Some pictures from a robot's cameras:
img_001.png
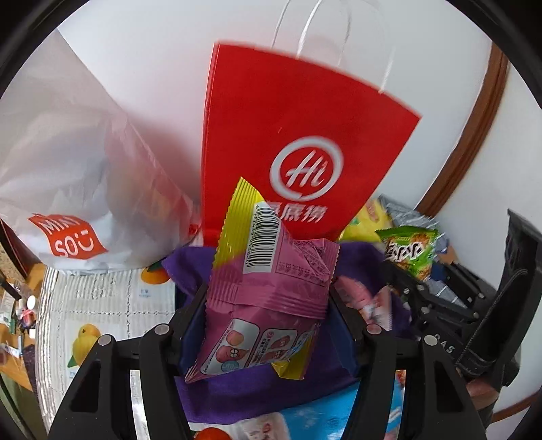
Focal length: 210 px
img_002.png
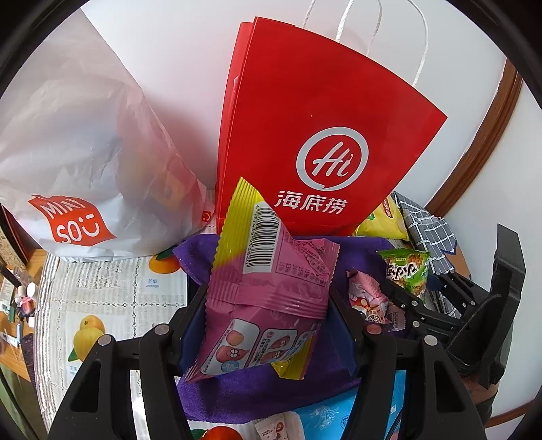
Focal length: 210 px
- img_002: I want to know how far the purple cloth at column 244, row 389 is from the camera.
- Around 17.6cm
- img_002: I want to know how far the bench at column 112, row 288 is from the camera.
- Around 20.3cm
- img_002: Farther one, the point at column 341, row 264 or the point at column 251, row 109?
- The point at column 341, row 264
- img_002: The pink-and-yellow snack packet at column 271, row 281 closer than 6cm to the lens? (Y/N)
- N
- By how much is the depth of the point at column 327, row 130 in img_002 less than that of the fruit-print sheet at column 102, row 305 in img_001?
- 3.1cm
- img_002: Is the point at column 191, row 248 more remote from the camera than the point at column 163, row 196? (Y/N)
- Y
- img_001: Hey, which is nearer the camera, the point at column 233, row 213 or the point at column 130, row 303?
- The point at column 233, row 213
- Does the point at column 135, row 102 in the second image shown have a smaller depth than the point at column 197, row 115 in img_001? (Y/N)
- Y
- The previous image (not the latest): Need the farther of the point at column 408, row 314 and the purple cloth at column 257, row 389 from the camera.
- The point at column 408, row 314
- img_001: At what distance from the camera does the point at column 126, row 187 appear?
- Around 15.7cm
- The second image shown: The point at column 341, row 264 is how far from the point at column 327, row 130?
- Around 21.1cm
